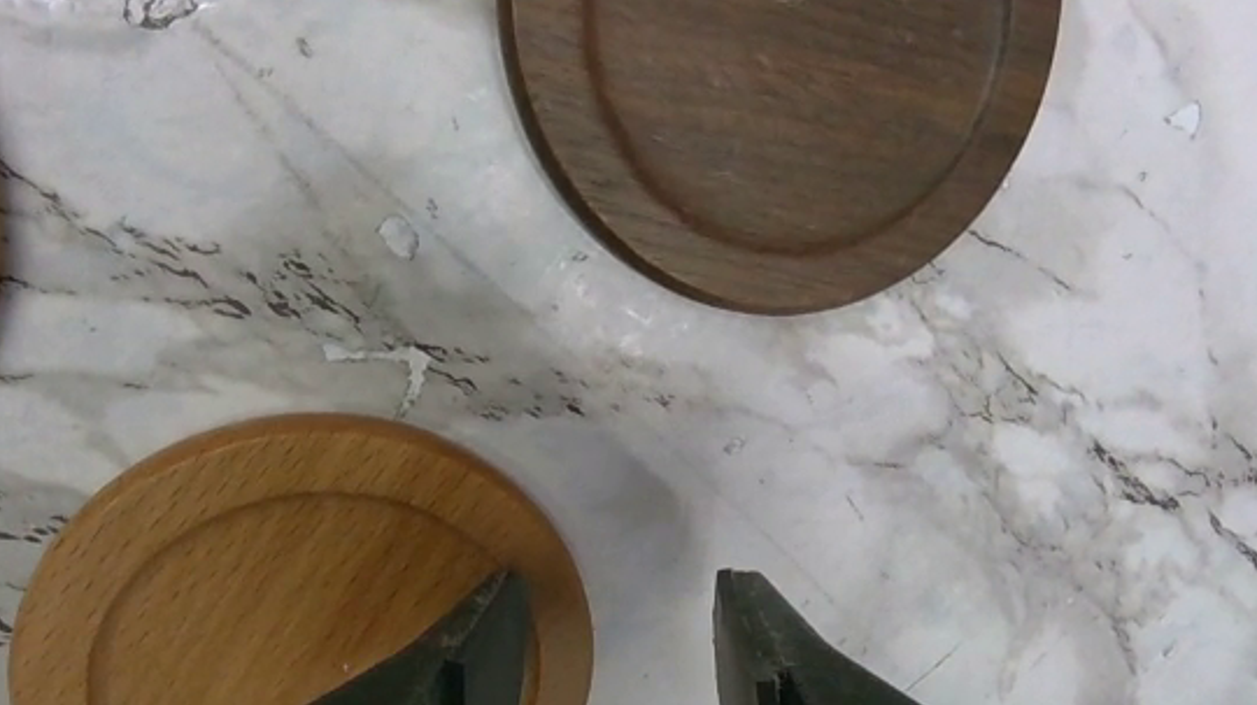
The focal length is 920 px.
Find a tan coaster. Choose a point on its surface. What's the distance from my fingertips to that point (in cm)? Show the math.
Where the fingertips would meet: pixel (618, 584), depth ≈ 14.9 cm
Tan coaster: pixel (271, 554), depth ≈ 14.1 cm
Ahead = object depth - fingertip depth = 14.1 - 14.9 = -0.8 cm
Right of the fingertips ≈ -5.4 cm
Down from the fingertips ≈ -0.5 cm
Straight-line distance = √(ahead² + right² + down²) = √((-0.8)² + (-5.4)² + (-0.5)²) = 5.5 cm
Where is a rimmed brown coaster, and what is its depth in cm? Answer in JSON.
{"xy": [778, 101], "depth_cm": 13.9}
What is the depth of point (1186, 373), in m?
0.187
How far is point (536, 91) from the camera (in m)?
0.129
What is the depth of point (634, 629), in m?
0.170
